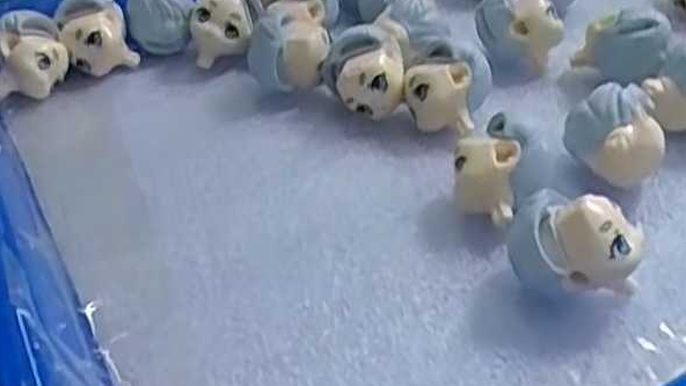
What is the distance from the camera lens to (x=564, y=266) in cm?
17.3

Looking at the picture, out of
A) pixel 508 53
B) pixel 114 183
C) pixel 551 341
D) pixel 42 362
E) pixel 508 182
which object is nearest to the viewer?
pixel 42 362

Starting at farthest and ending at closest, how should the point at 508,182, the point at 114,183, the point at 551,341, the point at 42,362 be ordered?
1. the point at 114,183
2. the point at 508,182
3. the point at 551,341
4. the point at 42,362

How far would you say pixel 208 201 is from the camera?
0.215m

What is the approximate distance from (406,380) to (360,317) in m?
0.020

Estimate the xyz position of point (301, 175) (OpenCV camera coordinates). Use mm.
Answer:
(-11, -5, 223)

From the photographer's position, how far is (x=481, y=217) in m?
0.200

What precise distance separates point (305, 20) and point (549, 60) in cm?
8.0

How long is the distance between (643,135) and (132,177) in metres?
0.135

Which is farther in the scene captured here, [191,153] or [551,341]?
[191,153]

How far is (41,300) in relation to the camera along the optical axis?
0.565 ft

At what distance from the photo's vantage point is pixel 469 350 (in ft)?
0.572

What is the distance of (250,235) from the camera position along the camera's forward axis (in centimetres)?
20.4

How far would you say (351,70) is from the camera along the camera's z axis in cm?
23.8

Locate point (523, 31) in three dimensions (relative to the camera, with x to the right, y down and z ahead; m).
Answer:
(0.057, -0.051, 0.257)

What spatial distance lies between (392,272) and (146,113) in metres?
0.105

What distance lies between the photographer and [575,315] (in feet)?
0.579

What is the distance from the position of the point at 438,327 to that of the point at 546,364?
0.080 feet

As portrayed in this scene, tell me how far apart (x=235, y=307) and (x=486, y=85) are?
0.331 feet

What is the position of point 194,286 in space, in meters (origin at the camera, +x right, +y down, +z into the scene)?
(-0.035, 0.022, 0.190)

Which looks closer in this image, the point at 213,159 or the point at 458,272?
the point at 458,272

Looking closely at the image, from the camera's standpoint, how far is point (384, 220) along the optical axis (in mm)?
207
